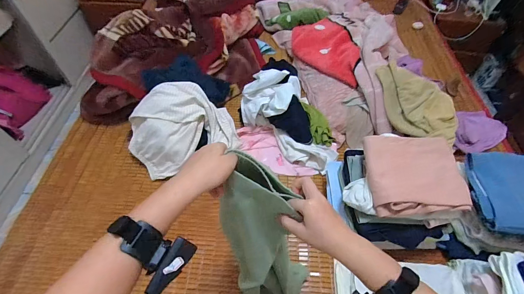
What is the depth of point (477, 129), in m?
1.08
